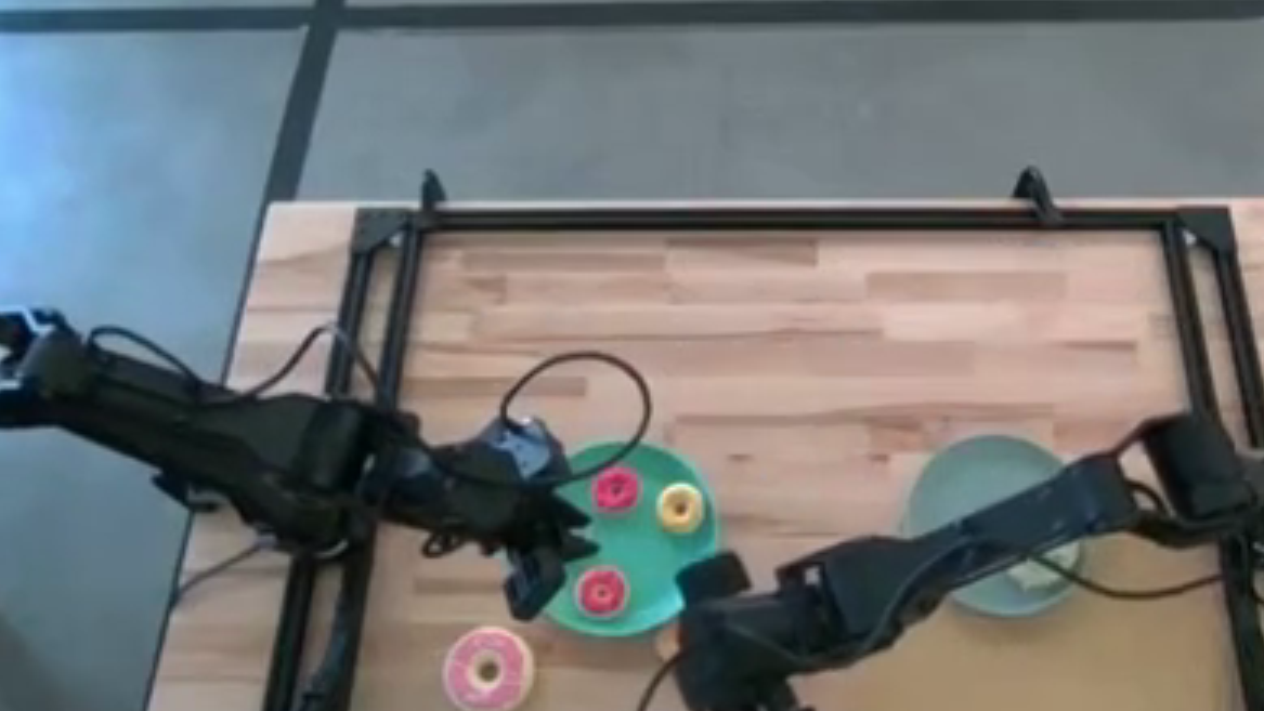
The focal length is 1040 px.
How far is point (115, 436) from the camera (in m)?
0.803
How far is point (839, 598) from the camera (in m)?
0.743
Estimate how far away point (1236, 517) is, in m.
0.694
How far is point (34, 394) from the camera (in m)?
0.695
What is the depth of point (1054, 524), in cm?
69.1
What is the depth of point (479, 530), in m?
0.819
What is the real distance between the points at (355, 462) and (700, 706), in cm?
31.8
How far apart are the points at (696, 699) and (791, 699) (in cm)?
10.7
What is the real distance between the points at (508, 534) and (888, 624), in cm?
31.5
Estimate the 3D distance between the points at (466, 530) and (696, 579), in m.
0.195
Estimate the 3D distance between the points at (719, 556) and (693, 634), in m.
0.137
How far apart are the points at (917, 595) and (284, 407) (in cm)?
46.7
